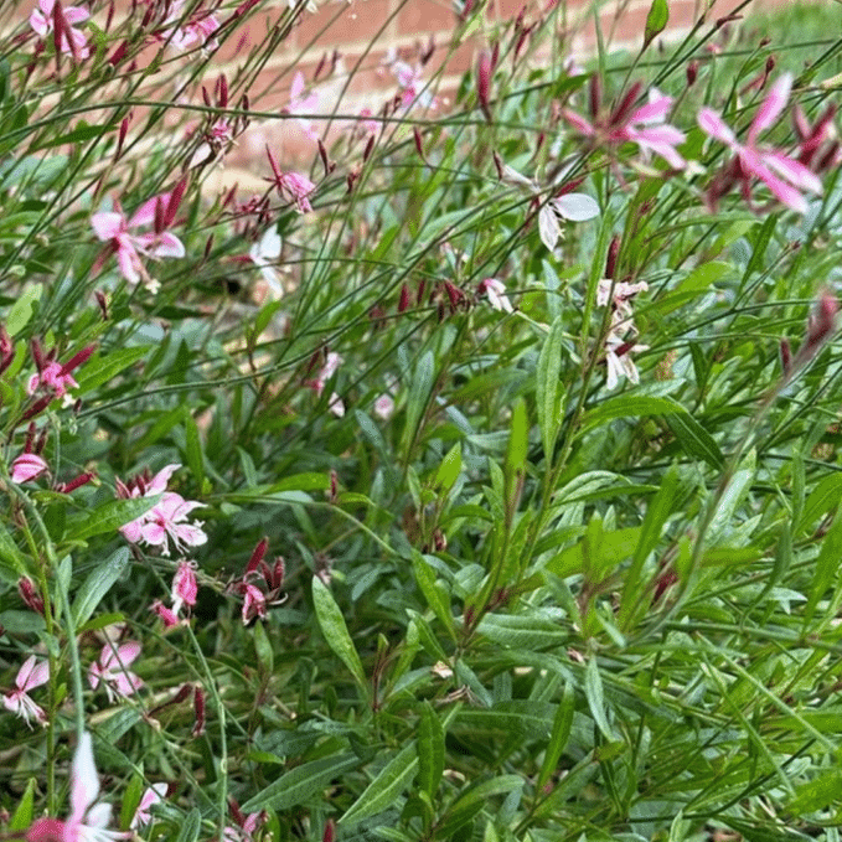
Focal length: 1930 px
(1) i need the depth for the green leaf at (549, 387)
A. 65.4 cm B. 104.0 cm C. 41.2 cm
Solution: A. 65.4 cm
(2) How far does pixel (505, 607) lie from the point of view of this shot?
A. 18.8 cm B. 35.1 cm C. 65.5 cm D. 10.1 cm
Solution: C. 65.5 cm
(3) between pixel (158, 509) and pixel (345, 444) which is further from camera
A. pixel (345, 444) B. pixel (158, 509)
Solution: A. pixel (345, 444)
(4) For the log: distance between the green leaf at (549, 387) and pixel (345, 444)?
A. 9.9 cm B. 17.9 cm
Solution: B. 17.9 cm
